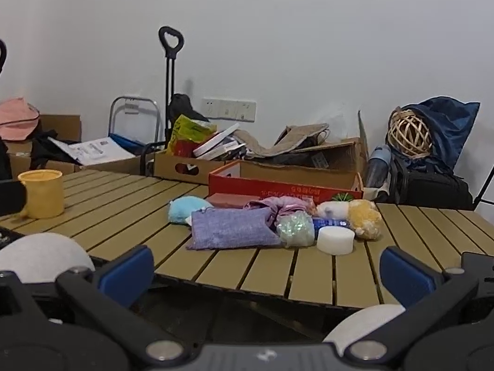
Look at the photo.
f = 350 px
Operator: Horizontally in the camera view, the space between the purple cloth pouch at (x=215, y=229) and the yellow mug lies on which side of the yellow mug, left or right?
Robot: right
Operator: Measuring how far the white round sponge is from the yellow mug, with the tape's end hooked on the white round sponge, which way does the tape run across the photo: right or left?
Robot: left
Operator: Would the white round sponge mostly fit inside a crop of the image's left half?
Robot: no
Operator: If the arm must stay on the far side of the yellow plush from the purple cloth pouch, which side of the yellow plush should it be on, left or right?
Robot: right
